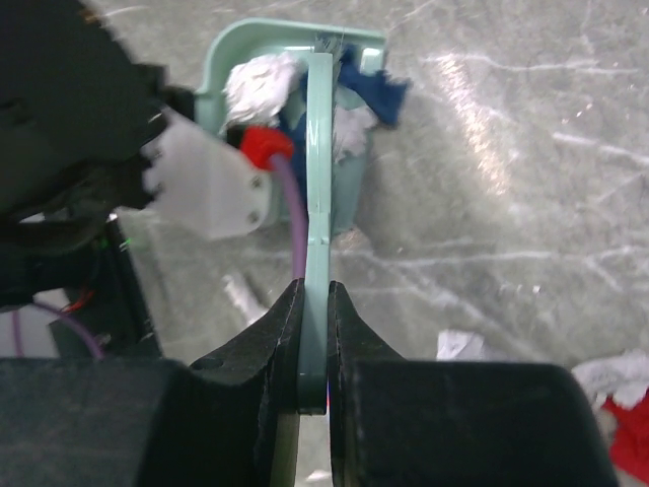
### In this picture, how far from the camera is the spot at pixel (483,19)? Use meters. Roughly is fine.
Around 0.27 meters.

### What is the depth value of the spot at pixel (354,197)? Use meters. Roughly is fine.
Around 0.29 meters.

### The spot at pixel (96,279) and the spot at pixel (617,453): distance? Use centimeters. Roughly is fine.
Around 43 centimeters.

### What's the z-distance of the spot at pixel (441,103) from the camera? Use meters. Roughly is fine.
Around 0.28 meters.

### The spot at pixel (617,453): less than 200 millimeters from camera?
No.

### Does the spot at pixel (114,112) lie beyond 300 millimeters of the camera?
No.

